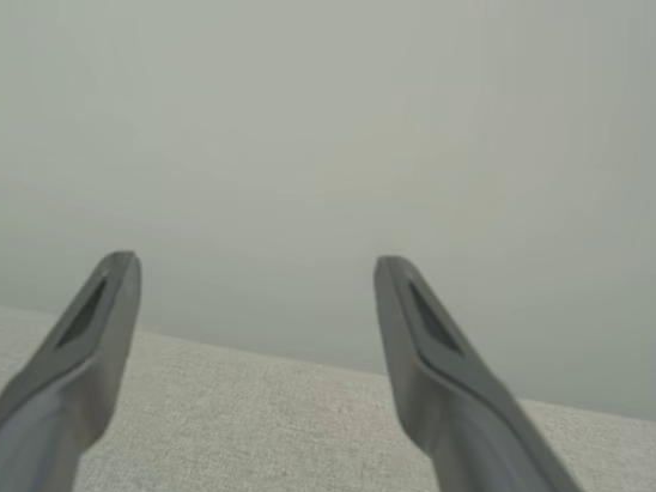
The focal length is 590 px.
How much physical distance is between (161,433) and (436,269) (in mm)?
370

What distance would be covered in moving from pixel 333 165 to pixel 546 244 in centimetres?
22.2

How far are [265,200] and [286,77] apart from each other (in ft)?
0.435

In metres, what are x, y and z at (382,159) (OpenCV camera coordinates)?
(0.052, -0.085, 0.593)

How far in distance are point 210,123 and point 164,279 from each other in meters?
0.201

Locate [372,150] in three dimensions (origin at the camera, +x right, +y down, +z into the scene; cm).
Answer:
(4.3, -9.4, 59.1)

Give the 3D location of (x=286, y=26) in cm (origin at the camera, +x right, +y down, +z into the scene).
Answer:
(-3.9, -20.7, 54.7)

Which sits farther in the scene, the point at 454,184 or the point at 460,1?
the point at 454,184

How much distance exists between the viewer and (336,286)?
0.658 metres

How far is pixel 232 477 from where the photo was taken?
32.3cm

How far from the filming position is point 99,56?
57.7cm

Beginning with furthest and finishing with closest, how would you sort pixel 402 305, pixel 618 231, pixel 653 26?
pixel 618 231, pixel 653 26, pixel 402 305

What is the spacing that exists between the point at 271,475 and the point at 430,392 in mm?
270

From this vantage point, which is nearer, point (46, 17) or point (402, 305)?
point (402, 305)

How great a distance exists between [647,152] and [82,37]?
55.3 centimetres

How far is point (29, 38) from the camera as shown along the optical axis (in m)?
0.576

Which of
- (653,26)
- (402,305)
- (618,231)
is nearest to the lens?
(402,305)

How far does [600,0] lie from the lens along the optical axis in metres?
0.518

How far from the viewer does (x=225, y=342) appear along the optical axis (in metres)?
0.707

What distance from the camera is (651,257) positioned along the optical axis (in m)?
0.611

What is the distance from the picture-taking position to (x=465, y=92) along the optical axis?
0.559m

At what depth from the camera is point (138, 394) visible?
375mm
